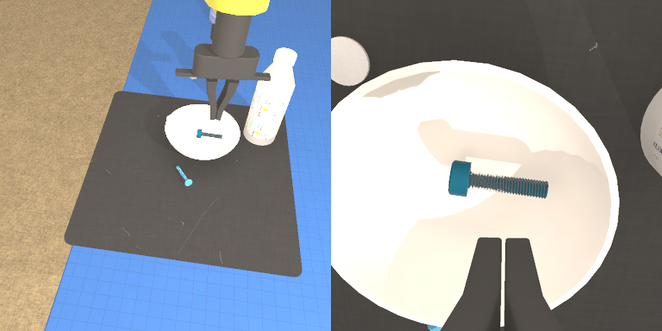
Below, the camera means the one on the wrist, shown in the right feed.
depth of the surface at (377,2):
5.1in
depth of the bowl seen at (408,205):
6.5in
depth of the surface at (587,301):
7.7in
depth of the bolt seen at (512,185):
5.7in
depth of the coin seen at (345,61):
5.4in
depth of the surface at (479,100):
5.3in
